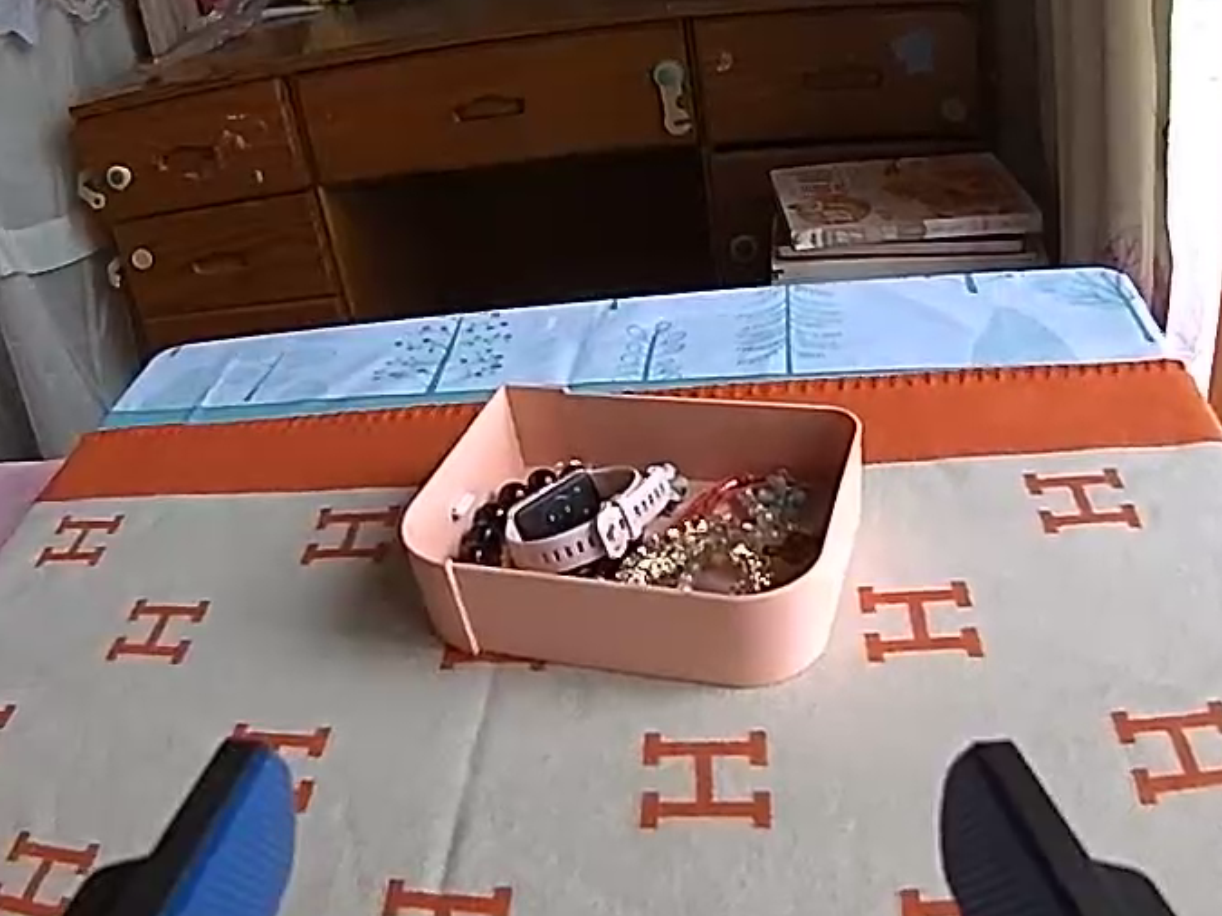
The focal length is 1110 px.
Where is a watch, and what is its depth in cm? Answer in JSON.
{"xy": [607, 502], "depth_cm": 44.8}
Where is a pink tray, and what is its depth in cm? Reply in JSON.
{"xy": [486, 609], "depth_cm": 43.3}
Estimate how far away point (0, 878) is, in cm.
37.1
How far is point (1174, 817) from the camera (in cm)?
32.5
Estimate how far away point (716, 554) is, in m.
0.458
